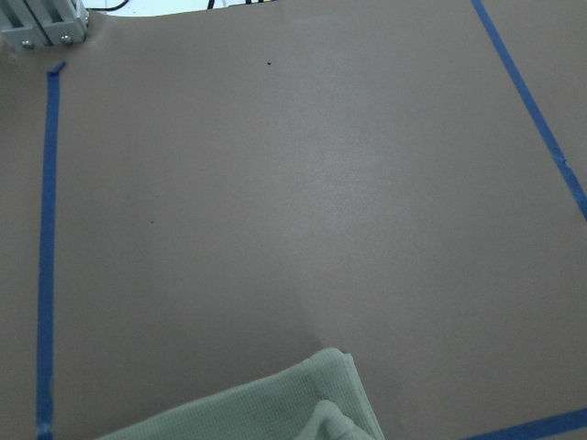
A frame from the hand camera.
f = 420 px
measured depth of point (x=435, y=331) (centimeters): 28.2
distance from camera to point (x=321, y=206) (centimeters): 31.9
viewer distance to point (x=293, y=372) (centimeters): 26.3
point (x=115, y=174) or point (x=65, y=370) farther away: point (x=115, y=174)
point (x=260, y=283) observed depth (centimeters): 29.2
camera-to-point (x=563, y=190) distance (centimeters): 33.1
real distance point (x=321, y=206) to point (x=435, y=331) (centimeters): 11.7
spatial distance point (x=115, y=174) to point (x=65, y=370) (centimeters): 14.3
